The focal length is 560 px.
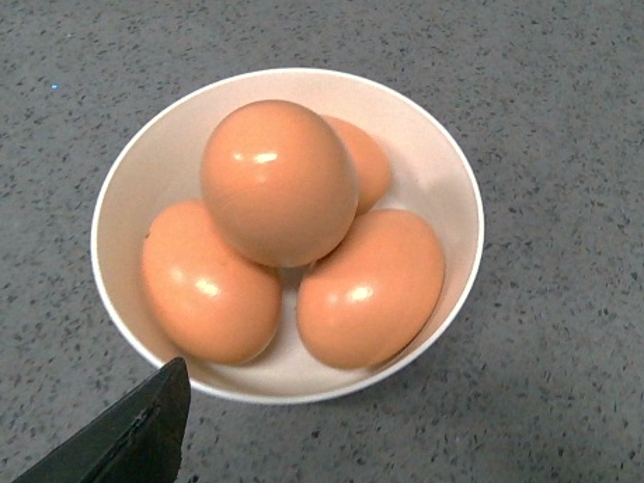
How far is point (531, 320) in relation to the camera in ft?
0.647

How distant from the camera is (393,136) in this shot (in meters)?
0.197

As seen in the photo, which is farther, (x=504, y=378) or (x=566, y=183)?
(x=566, y=183)

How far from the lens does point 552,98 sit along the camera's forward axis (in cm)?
25.2

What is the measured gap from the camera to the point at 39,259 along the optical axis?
0.218 meters

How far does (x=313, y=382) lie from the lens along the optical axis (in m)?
0.168

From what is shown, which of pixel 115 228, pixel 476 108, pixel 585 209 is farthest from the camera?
pixel 476 108

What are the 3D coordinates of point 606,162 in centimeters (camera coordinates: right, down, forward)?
(12.3, -3.4, 23.2)

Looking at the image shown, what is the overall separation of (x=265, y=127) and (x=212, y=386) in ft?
0.217

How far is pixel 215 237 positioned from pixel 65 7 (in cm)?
19.7

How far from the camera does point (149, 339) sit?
0.156 meters

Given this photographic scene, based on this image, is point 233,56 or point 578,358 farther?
point 233,56

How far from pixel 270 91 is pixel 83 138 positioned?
0.320 ft

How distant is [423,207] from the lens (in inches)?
7.53

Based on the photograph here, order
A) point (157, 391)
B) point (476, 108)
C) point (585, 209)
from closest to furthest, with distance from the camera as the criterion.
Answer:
point (157, 391) < point (585, 209) < point (476, 108)

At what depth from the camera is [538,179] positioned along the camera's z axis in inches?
9.01

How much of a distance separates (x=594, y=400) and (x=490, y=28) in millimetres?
187

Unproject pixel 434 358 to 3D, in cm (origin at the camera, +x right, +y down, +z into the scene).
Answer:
(3.9, 4.1, 19.2)

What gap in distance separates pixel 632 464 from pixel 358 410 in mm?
90

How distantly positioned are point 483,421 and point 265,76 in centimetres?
13.9

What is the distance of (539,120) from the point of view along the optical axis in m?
0.245

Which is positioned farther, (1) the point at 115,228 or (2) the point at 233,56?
(2) the point at 233,56

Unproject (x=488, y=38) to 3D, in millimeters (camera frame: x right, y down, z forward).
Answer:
(83, -101, 273)
